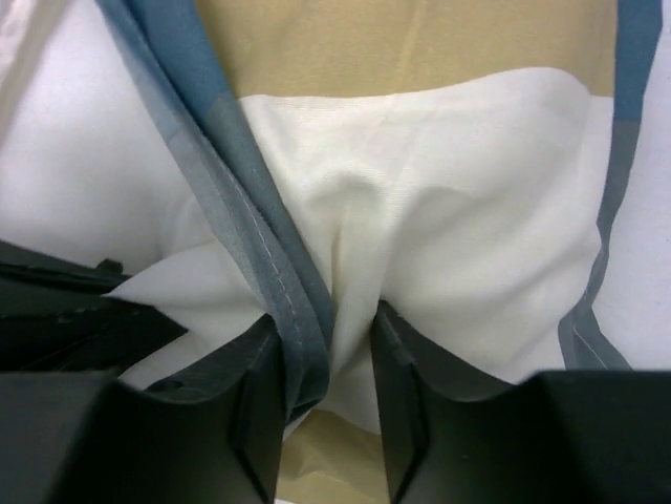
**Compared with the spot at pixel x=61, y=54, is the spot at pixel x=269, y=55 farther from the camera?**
No.

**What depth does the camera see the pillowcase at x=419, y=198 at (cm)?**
Approximately 12.7 cm.

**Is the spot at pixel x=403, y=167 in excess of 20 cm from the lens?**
No.

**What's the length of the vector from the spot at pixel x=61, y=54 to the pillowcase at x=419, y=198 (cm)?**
Approximately 15.3 cm.

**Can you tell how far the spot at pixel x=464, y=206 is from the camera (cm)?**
Approximately 13.2 cm.

